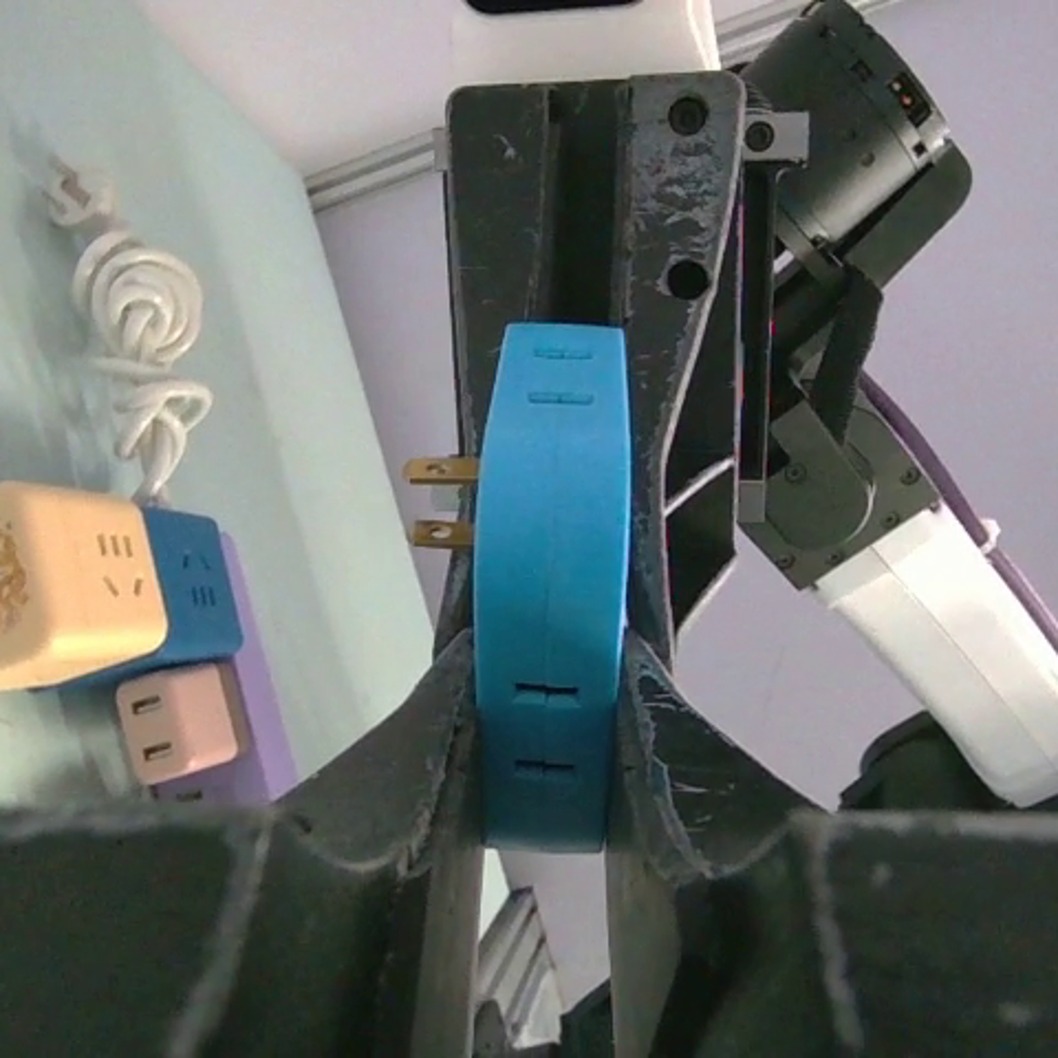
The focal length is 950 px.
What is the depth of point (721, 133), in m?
0.17
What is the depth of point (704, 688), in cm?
89.4
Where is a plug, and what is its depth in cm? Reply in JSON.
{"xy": [20, 567], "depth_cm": 28.1}
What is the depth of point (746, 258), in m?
0.20
